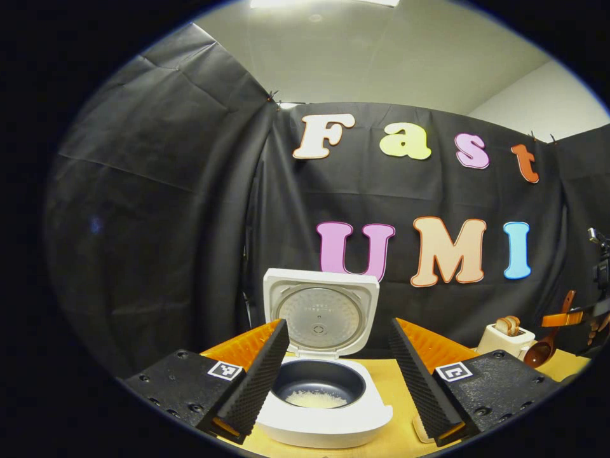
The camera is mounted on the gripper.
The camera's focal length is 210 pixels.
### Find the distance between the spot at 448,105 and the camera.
Approximately 127.8 cm.

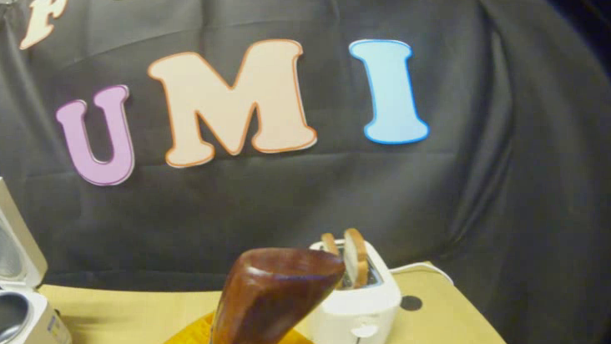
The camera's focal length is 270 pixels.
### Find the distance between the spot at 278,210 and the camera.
Approximately 67.2 cm.

